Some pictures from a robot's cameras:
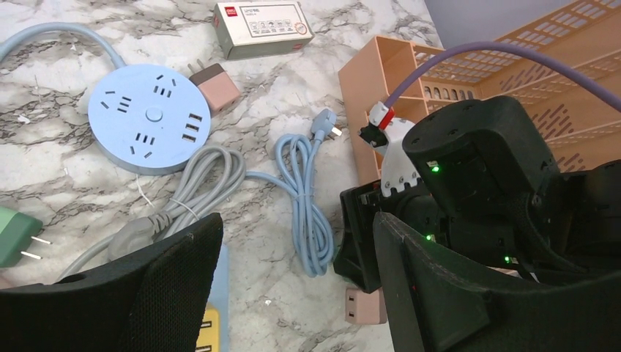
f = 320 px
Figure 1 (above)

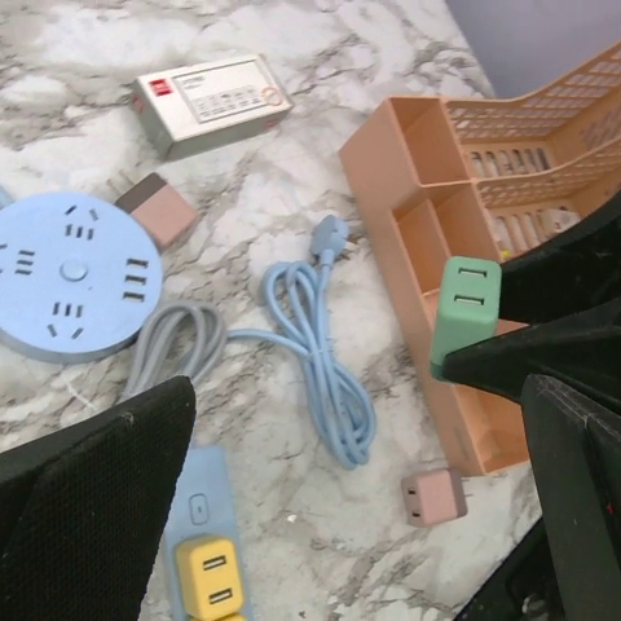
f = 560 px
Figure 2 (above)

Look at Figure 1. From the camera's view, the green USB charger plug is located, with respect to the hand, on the left.
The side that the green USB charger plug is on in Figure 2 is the right.
